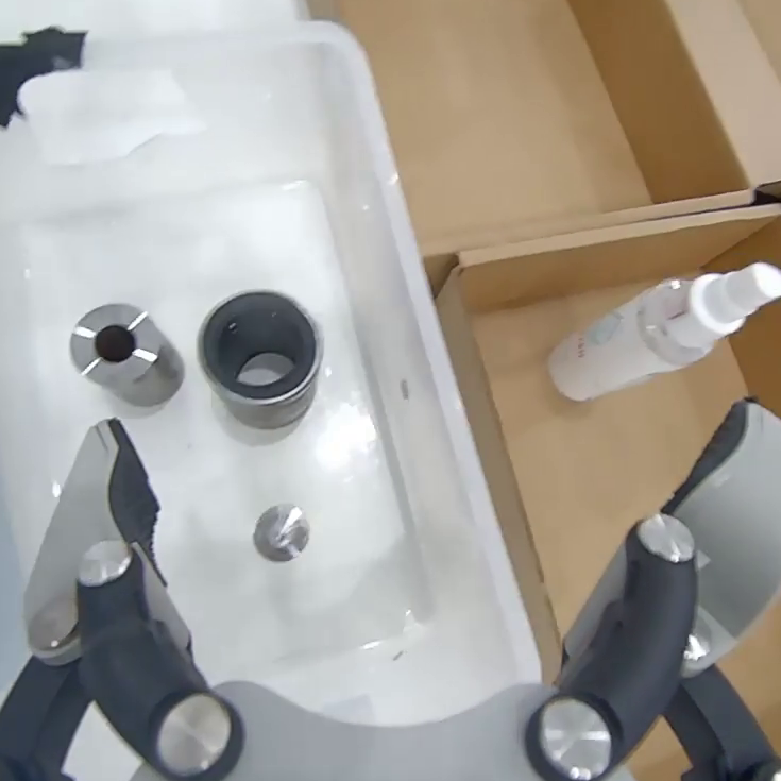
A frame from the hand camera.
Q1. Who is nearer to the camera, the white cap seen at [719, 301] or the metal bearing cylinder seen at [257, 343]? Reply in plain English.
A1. Going with the white cap.

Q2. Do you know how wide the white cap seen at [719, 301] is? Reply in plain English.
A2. 2.3 cm, roughly.

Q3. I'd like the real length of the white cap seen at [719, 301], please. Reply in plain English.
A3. About 4.4 cm.

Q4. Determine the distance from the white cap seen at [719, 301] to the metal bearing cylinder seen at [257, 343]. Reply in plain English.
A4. It comes to 19.8 cm.

